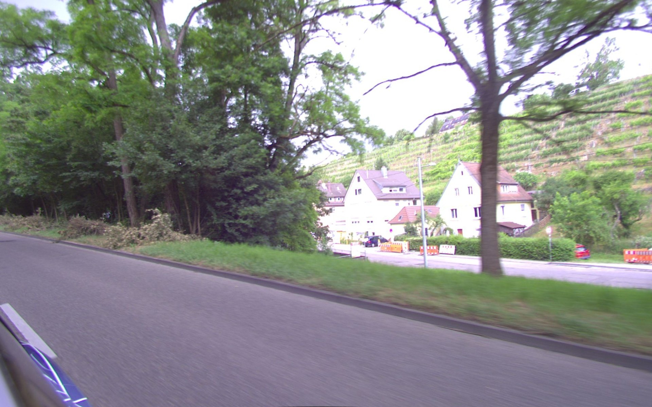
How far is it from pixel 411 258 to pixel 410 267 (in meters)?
7.99

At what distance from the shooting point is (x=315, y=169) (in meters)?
18.3

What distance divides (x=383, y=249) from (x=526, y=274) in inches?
885

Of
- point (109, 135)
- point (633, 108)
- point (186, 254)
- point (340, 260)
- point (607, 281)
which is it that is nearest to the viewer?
point (633, 108)

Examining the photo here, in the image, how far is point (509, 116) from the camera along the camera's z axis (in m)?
7.39

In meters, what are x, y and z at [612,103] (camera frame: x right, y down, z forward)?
(5.87, -1.94, 6.84)

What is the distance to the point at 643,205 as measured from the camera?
108 feet

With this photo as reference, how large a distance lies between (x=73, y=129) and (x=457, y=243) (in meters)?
35.3

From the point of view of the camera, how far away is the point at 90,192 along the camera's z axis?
2447cm

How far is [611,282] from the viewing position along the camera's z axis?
1992 centimetres

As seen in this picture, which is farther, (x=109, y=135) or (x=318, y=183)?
(x=318, y=183)

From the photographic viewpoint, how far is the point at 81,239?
14291mm

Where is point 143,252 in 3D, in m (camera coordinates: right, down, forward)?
(-5.27, 1.46, 10.07)

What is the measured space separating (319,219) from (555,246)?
69.9 feet

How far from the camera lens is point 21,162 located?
2154 centimetres

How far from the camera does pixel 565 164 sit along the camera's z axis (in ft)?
187

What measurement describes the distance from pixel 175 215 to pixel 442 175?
72.6 metres

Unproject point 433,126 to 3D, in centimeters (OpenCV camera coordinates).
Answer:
(316, -207, 950)

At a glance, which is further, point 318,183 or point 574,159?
point 318,183

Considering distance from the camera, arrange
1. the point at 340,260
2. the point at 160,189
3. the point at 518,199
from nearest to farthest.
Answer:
1. the point at 160,189
2. the point at 340,260
3. the point at 518,199

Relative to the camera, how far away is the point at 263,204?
43.7 feet

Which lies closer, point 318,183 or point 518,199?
point 318,183

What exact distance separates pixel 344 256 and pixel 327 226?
21.2 feet
